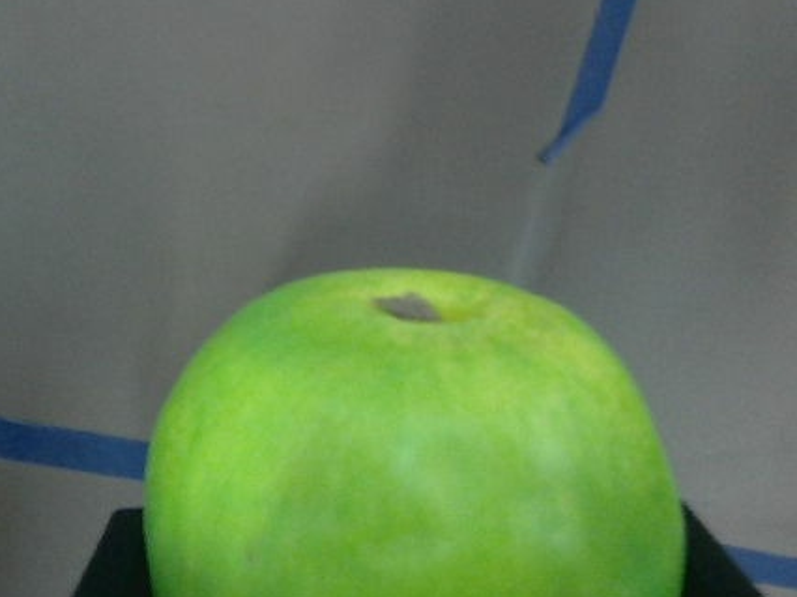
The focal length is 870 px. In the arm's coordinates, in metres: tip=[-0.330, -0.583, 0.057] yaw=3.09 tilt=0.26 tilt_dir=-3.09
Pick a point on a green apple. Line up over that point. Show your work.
Green apple: pixel (406, 468)
Where the gripper would land: (394, 531)
Error right in the picture ≈ -0.007 m
Error up in the picture ≈ 0.024 m
Picture right, in the arm's axes = (cos(yaw), sin(yaw)) = (cos(3.09), sin(3.09)) = (-0.999, 0.052)
Picture up, in the arm's axes = (-sin(yaw), cos(yaw)) = (-0.052, -0.999)
Move = error right * picture right + error up * picture up = -0.007 * (-0.999, 0.052) + 0.024 * (-0.052, -0.999) = (0.006, -0.024) m
Target = tip + move = (-0.330, -0.583) + (0.006, -0.024) = (-0.324, -0.607) m
Distance to move = sqrt(0.006^2 + (-0.024)^2) = 0.025 m
Lined up to begin with (within 0.02 m)? 0.025 >= 0.02, so no
